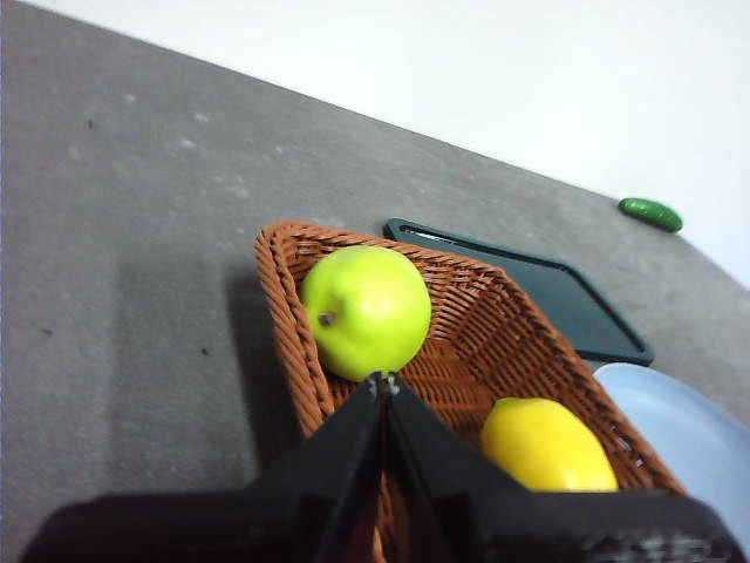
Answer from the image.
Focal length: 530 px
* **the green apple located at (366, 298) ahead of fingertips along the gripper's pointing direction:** 12.3 cm.
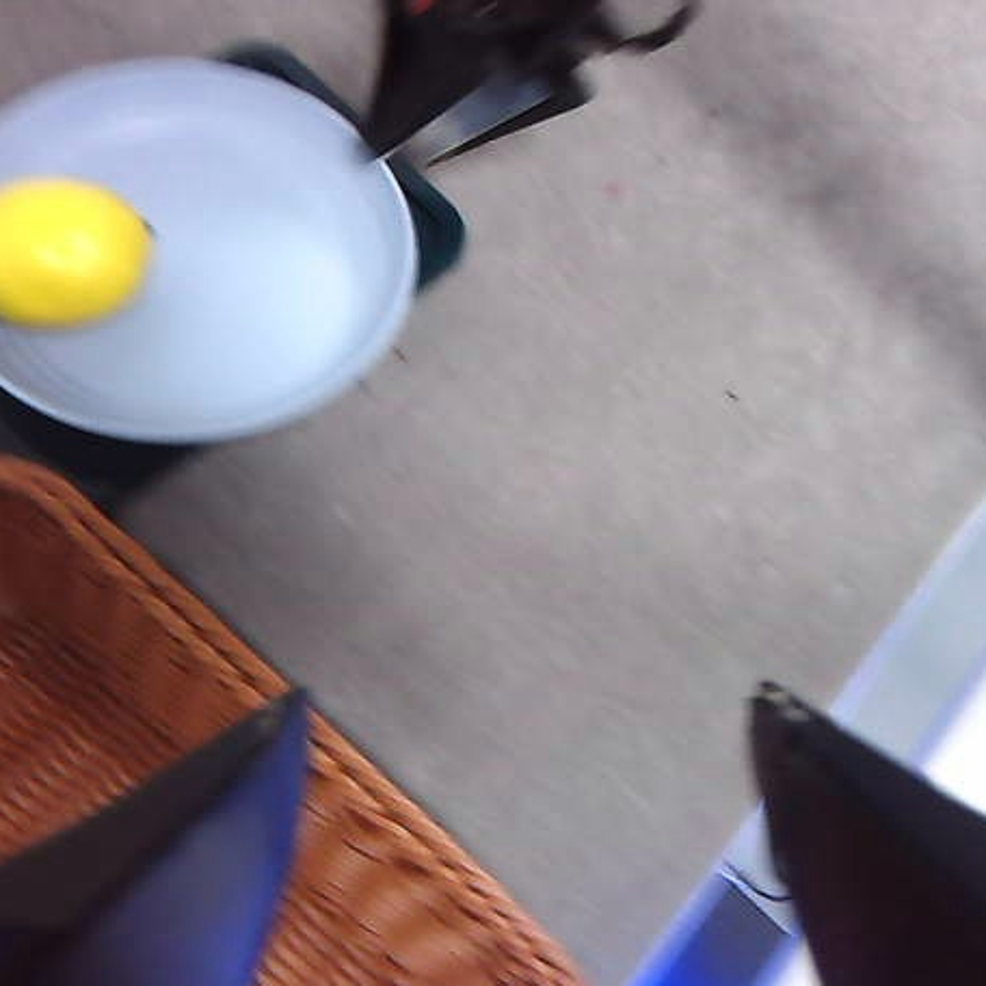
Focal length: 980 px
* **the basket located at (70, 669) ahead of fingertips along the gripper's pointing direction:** 21.5 cm.
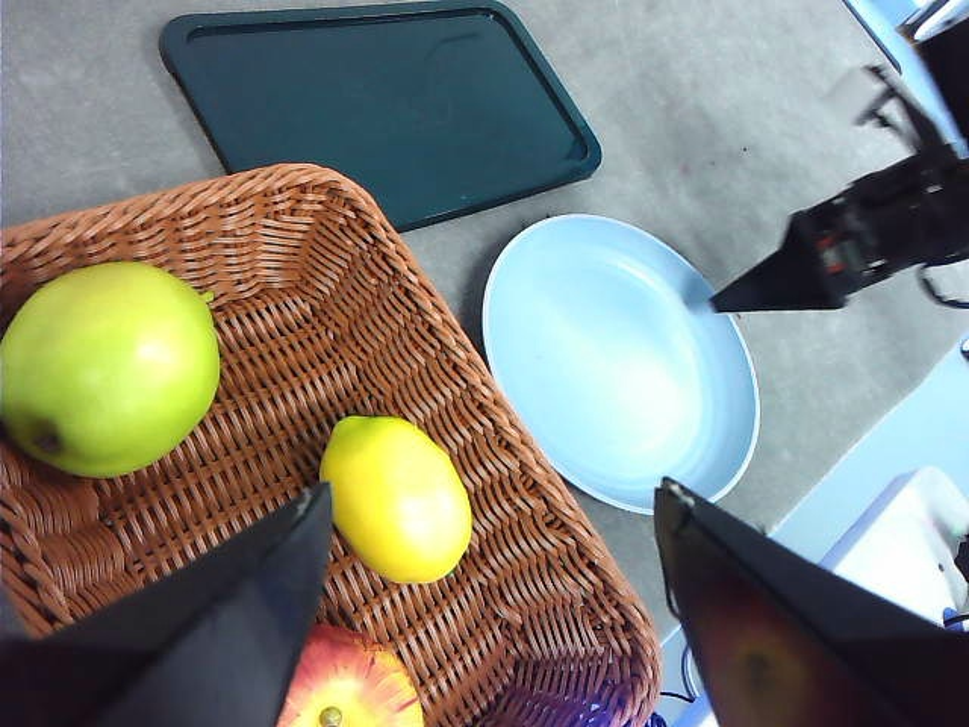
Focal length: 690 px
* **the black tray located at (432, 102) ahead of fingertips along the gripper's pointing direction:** 38.8 cm.
